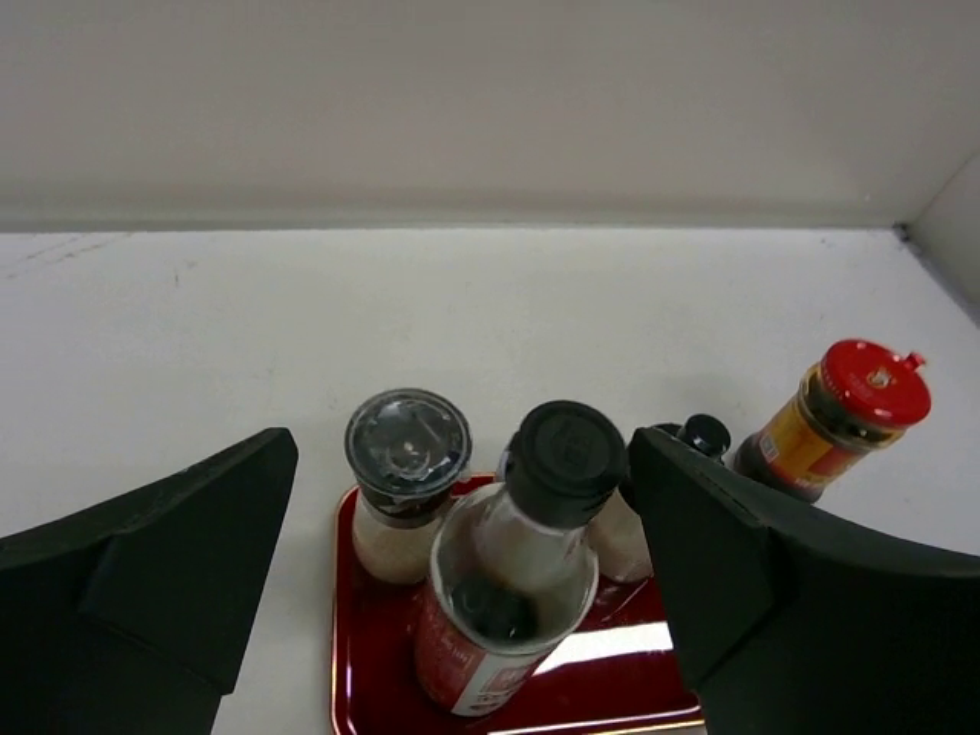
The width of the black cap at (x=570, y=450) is 0.03 m.
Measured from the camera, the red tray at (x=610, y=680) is 0.36 m away.
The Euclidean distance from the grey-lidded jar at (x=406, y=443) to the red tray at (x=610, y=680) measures 0.20 m.
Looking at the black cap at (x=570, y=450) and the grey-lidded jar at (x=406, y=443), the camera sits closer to the black cap.
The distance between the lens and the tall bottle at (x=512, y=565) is 0.20 m.
